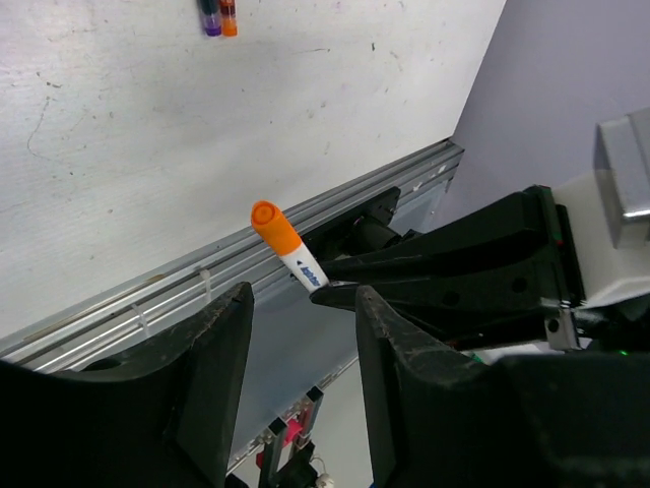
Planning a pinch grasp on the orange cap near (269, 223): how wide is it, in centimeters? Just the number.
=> 1.2
